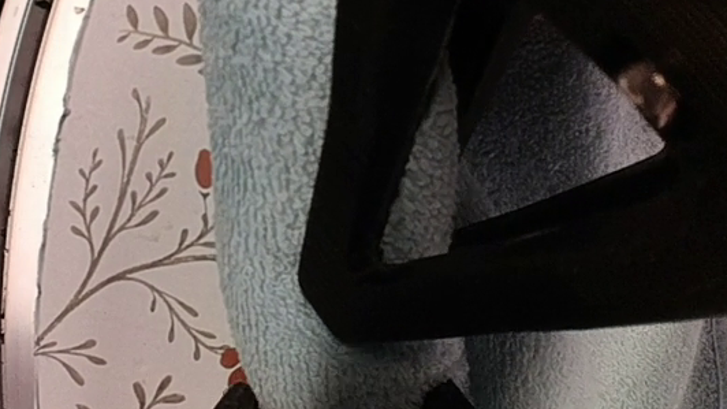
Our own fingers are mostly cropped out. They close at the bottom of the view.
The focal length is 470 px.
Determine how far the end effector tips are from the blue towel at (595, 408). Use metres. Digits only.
0.078

